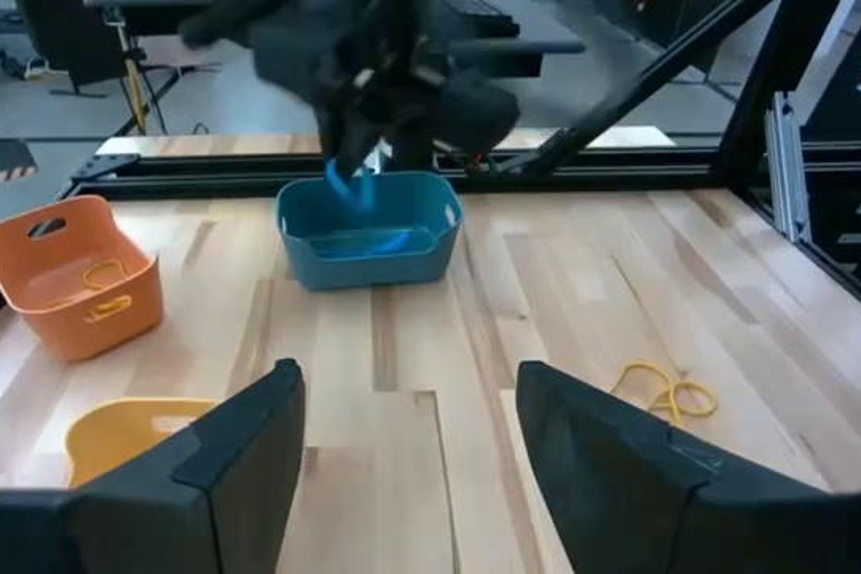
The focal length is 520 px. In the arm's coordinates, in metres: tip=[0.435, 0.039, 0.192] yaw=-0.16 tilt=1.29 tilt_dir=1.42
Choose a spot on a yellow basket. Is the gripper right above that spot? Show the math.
Yellow basket: at (126, 424)
Spot straight below the gripper: below the picture
Gap right in the picture ≈ -0.147 m
Gap up in the picture ≈ 0.109 m
Picture right, in the arm's axes = (cos(yaw), sin(yaw)) = (cos(-0.16), sin(-0.16)) = (0.987, -0.159)
Picture up, in the arm's axes = (-sin(yaw), cos(yaw)) = (0.159, 0.987)
Move = gap right · picture right + gap up · picture up = -0.147 · (0.987, -0.159) + 0.109 · (0.159, 0.987) = (-0.128, 0.131) m
Target = tip + move = (0.435, 0.039) + (-0.128, 0.131) = (0.307, 0.170) m
Distance to move = √((-0.128)² + 0.131²) = 0.183 m
Lined up (within 0.02 m)? 0.183 ≥ 0.02, so no
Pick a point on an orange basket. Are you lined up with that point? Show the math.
Orange basket: at (77, 278)
Spot straight below the gripper: below the picture
Gap right in the picture ≈ -0.275 m
Gap up in the picture ≈ 0.300 m
Picture right, in the arm's axes = (cos(yaw), sin(yaw)) = (cos(-0.16), sin(-0.16)) = (0.987, -0.159)
Picture up, in the arm's axes = (-sin(yaw), cos(yaw)) = (0.159, 0.987)
Move = gap right · picture right + gap up · picture up = -0.275 · (0.987, -0.159) + 0.300 · (0.159, 0.987) = (-0.224, 0.340) m
Target = tip + move = (0.435, 0.039) + (-0.224, 0.340) = (0.211, 0.379) m
Distance to move = √((-0.224)² + 0.340²) = 0.407 m
Lined up (within 0.02 m)? 0.407 ≥ 0.02, so no
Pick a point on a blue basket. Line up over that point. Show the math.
Blue basket: at (378, 239)
Spot straight below the gripper: below the picture
Gap right in the picture ≈ -0.005 m
Gap up in the picture ≈ 0.352 m
Picture right, in the arm's axes = (cos(yaw), sin(yaw)) = (cos(-0.16), sin(-0.16)) = (0.987, -0.159)
Picture up, in the arm's axes = (-sin(yaw), cos(yaw)) = (0.159, 0.987)
Move = gap right · picture right + gap up · picture up = -0.005 · (0.987, -0.159) + 0.352 · (0.159, 0.987) = (0.051, 0.348) m
Target = tip + move = (0.435, 0.039) + (0.051, 0.348) = (0.486, 0.387) m
Distance to move = √(0.051² + 0.348²) = 0.352 m
Lined up already (within 0.02 m)? 0.352 ≥ 0.02, so no
